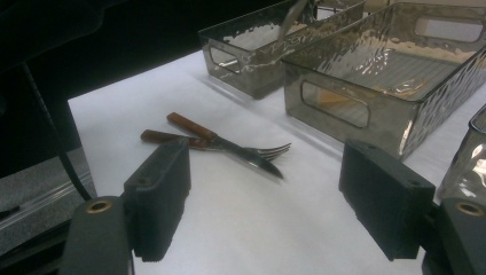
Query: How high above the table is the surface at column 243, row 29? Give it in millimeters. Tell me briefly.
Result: It's 54 mm up.
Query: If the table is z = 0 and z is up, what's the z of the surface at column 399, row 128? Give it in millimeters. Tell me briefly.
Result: Its height is 49 mm.
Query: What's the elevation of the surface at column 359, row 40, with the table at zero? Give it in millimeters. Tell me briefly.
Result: It's 45 mm up.
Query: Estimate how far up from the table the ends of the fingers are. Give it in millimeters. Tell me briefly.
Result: The drop is 120 mm.
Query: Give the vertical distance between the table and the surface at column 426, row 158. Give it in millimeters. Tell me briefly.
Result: Its height is 0 mm.
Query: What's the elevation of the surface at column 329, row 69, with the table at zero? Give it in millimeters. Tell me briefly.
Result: Its height is 28 mm.
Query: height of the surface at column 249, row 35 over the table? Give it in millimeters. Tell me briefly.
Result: It's 39 mm up.
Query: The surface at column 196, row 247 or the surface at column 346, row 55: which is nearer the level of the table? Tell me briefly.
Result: It's the surface at column 196, row 247.
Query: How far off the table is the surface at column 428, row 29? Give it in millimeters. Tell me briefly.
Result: Its height is 42 mm.
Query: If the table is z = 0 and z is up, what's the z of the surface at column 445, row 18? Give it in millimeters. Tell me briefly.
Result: It's 60 mm up.
